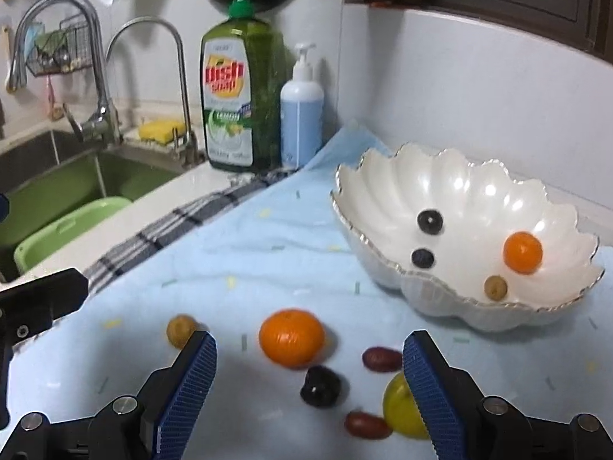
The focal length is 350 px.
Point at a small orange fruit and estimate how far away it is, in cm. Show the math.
Pixel: (290, 335)
Opposite edges: (273, 361), (309, 312)
Size in pixels = sqrt((309 - 273)^2 + (361 - 312)^2) = 61 px
Actual size ≈ 4.2 cm
Distance from the camera = focal length * actual size / size in pixels = 350 * 4.2 / 61 = 24.1 cm
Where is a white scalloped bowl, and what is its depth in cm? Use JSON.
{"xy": [378, 197], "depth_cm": 39.1}
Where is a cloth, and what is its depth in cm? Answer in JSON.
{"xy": [277, 251], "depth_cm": 33.9}
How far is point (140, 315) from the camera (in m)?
0.26
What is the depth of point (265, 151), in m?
0.48
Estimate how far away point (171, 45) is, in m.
0.56
